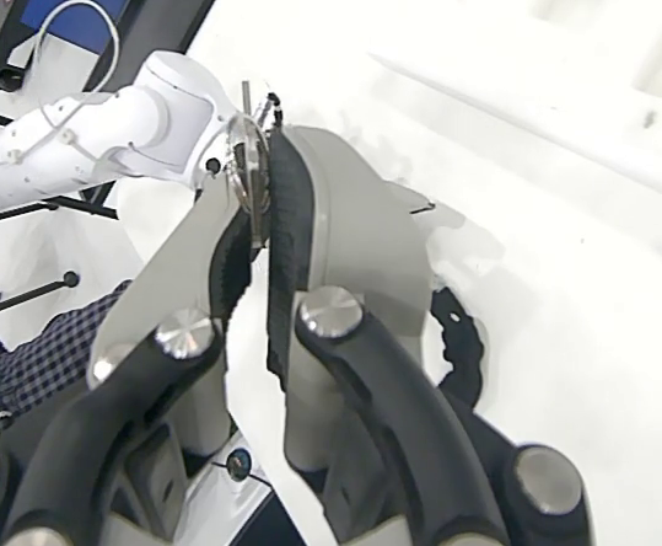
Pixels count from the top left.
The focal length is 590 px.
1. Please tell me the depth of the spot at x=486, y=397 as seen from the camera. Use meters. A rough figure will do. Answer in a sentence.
The camera sees the spot at x=486, y=397 at a depth of 0.45 meters.
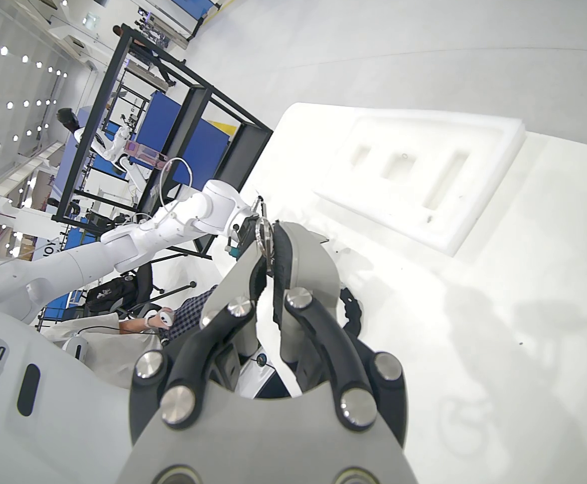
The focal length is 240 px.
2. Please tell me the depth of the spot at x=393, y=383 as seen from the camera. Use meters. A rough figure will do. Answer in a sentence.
The camera sees the spot at x=393, y=383 at a depth of 0.07 meters.
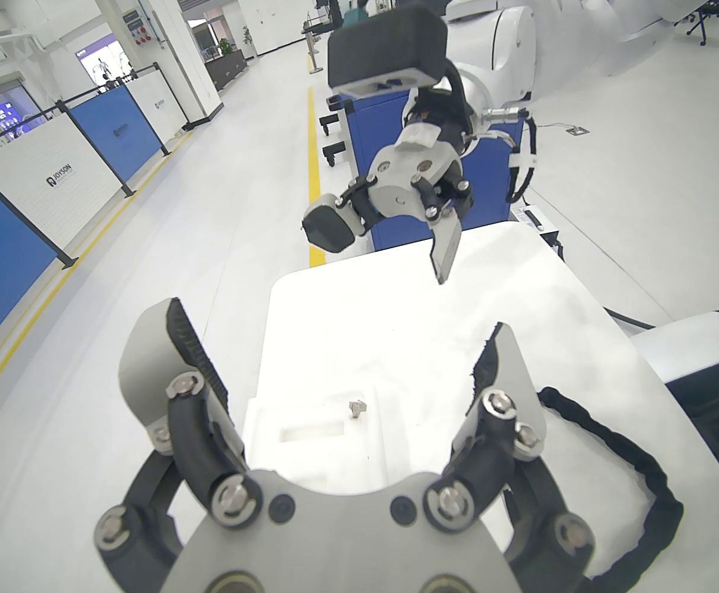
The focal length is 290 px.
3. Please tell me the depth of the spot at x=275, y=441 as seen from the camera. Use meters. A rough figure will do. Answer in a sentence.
The camera sees the spot at x=275, y=441 at a depth of 0.39 meters.
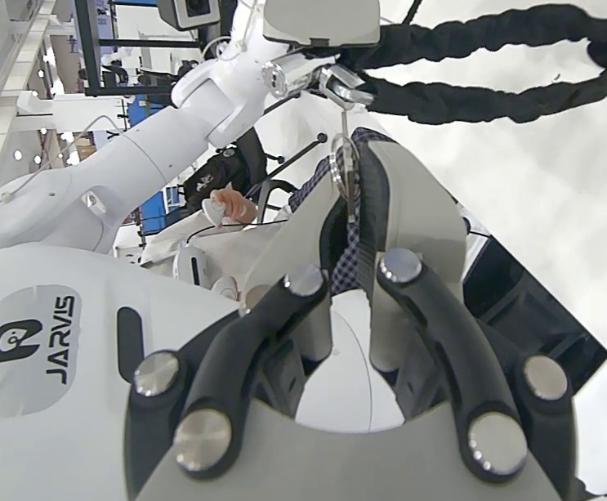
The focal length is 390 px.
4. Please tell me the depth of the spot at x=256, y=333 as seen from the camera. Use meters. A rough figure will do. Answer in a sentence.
The camera sees the spot at x=256, y=333 at a depth of 0.08 meters.
